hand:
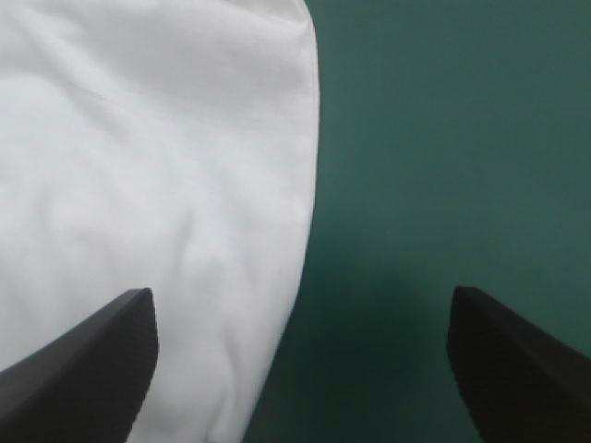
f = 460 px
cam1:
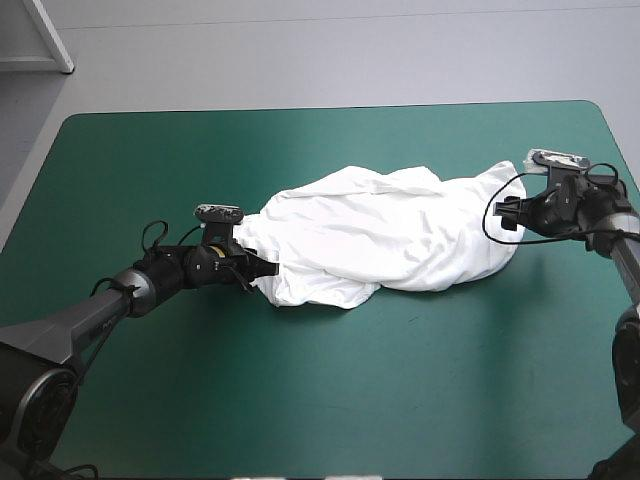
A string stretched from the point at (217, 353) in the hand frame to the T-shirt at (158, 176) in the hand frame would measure 6.5 cm.
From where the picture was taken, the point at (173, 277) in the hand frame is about 15.6 cm away.
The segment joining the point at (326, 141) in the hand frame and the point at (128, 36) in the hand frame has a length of 8.3 cm.
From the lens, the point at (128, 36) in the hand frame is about 16.9 cm away.
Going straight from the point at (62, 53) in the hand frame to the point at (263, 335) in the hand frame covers 12.7 cm.
